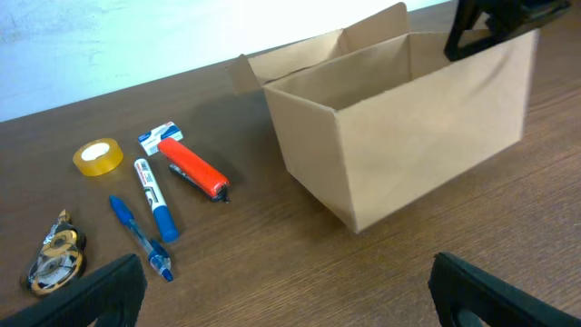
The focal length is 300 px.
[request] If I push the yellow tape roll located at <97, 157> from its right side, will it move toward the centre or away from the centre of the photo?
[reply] Away from the centre.
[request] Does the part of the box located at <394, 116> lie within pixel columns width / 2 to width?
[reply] Yes.
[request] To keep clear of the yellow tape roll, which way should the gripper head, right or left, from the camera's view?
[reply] Right.
